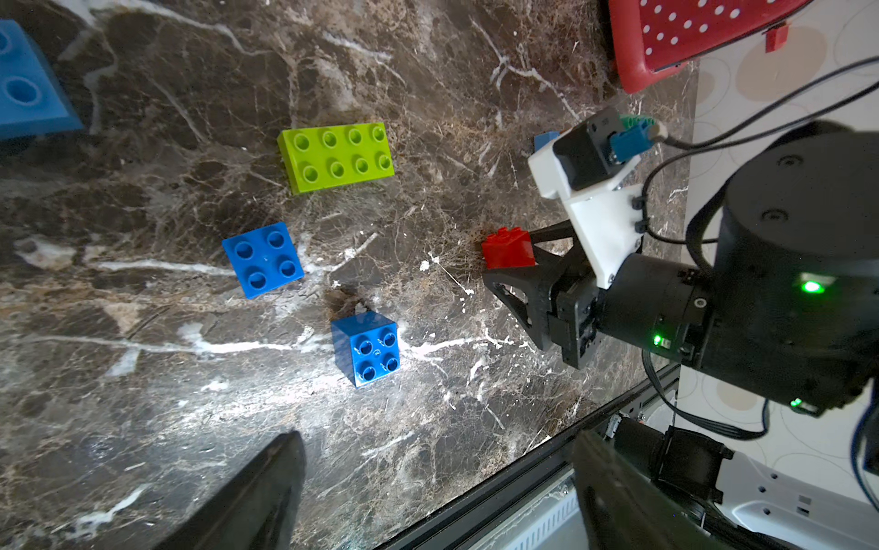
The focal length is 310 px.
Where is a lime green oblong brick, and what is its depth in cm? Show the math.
Position in the image: (335, 157)
Endpoints: (284, 163), (388, 143)
Size in the image = √((388 - 284)² + (163 - 143)²) = 106 px
Real size ≈ 6.5 cm
Distance from the camera = focal length × real size / size in the image = 310 × 6.5 / 106 = 19.0 cm
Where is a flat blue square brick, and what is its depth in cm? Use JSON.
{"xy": [262, 259], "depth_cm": 16.8}
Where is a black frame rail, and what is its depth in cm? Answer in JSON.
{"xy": [499, 480], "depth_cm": 34.0}
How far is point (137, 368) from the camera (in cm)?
15.8
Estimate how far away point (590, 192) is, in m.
0.17
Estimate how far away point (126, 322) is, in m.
0.15
